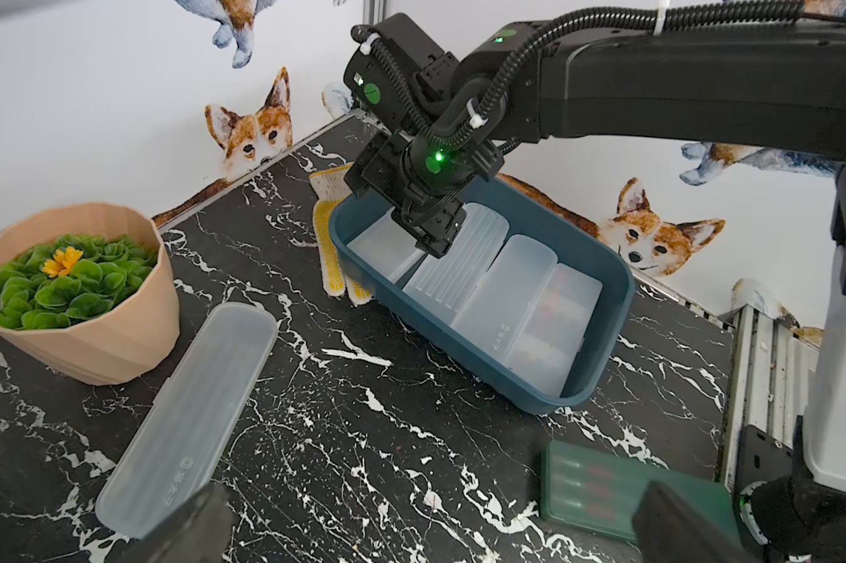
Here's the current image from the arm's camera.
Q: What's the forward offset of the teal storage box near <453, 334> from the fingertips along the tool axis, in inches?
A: 12.0 in
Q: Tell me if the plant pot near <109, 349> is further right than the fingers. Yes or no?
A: no
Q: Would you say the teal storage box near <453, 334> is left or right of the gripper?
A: right
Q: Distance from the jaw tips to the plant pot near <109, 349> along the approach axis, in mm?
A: 231 mm
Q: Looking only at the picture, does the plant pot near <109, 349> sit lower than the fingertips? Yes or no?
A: no
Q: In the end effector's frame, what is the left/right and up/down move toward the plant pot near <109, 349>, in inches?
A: left 11.1 in and down 5.3 in
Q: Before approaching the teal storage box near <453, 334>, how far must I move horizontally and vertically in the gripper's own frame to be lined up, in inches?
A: right 0.7 in and down 6.7 in
